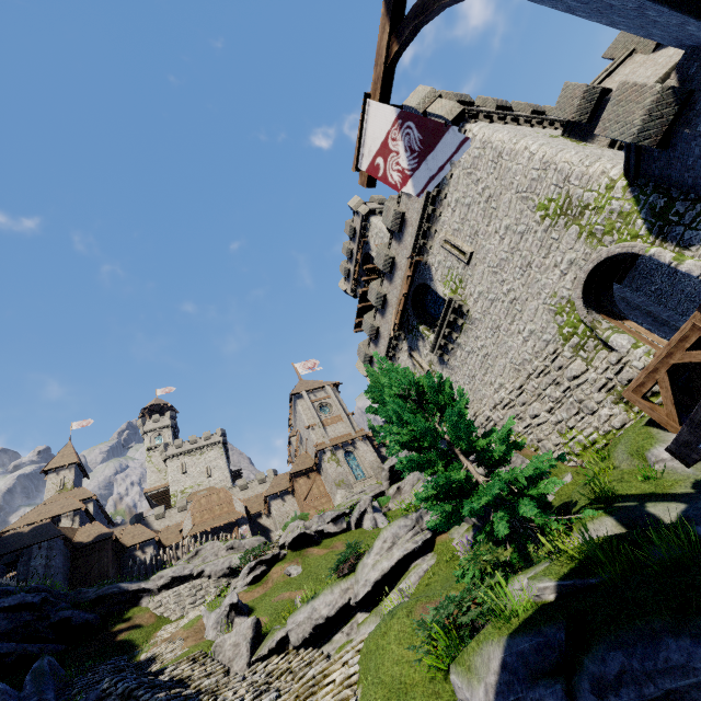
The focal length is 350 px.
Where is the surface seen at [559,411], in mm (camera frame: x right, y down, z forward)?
(9055, 2638, 15211)

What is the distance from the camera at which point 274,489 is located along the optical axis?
41812 mm

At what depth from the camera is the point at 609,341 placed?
13109 mm

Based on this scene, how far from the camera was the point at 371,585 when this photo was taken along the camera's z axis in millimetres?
13242

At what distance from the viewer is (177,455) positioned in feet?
213

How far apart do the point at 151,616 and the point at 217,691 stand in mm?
16347

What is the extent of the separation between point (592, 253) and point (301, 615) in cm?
1846

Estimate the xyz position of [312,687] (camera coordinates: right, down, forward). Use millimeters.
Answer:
(-1089, 9707, 10102)

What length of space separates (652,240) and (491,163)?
25.7 ft

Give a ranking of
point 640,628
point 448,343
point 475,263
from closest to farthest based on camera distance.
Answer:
point 640,628 < point 475,263 < point 448,343

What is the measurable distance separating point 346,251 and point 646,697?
4066 cm

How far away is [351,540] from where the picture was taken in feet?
80.2

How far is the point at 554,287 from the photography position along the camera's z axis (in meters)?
14.9

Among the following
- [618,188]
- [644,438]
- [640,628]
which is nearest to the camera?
[640,628]

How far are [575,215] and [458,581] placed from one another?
528 inches

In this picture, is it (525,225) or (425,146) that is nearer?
(425,146)

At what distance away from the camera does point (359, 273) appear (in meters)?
41.3

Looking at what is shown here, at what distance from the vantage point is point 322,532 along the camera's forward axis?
83.6 feet

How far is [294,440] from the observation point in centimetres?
5084

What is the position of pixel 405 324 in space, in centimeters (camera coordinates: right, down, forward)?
(397, -185, 2516)

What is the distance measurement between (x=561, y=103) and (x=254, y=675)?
27.7 metres

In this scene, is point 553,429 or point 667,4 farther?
point 553,429

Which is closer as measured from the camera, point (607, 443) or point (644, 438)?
point (644, 438)
